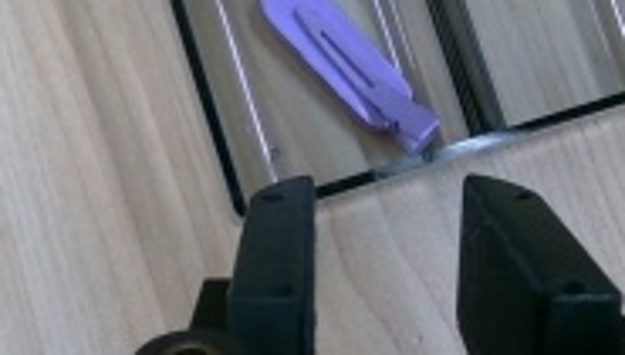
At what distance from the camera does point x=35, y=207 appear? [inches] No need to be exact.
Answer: about 6 in
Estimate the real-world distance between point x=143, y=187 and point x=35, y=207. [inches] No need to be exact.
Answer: about 1 in
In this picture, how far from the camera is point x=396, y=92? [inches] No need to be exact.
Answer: about 7 in
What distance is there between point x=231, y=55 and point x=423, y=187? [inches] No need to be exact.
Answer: about 2 in
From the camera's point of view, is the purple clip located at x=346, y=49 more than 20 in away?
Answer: no
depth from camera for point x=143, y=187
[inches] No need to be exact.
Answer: about 7 in
